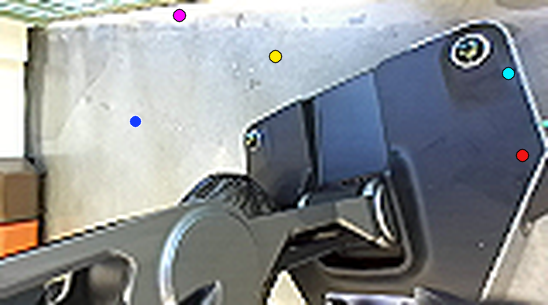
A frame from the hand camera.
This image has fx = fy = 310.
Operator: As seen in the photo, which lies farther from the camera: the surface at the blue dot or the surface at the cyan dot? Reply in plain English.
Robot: The surface at the blue dot is the farther one.
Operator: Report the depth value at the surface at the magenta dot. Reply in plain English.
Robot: It's roughly 156.0 cm from the lens.
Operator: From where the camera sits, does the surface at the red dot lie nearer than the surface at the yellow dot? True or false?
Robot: true
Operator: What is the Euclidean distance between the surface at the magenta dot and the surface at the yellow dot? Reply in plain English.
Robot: Around 71.8 cm.
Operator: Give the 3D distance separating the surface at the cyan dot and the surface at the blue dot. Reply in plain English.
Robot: About 191.3 cm.
